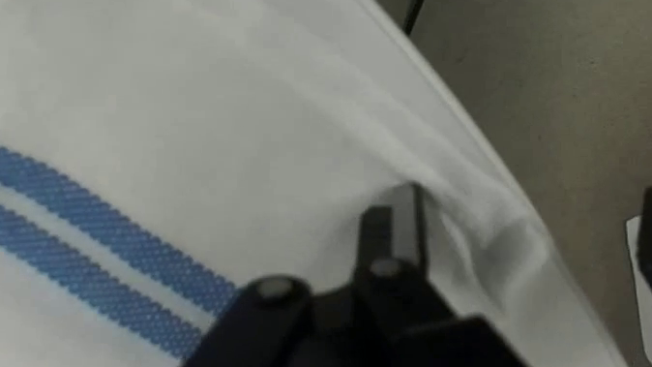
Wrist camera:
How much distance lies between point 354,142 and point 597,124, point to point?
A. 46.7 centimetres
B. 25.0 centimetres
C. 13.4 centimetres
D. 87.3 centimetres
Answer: D. 87.3 centimetres
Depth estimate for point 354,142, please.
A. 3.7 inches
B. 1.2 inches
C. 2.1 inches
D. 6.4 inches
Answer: D. 6.4 inches
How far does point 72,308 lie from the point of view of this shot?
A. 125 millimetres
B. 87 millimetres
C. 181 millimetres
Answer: C. 181 millimetres
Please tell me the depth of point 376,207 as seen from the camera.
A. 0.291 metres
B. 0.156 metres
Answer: B. 0.156 metres
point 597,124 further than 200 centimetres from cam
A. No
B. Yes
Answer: A. No
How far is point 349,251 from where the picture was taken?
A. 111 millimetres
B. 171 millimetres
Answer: B. 171 millimetres
